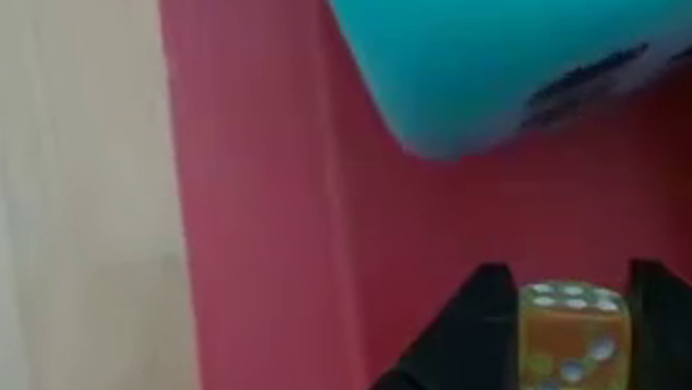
### Between the spot at (585, 325) and the spot at (69, 212), which is nearer the lens?
the spot at (585, 325)

### The spot at (232, 328) closer than 20 centimeters to the lens?
yes

### How far into the scene is the spot at (361, 313), counting from the camera?
15.2 centimeters

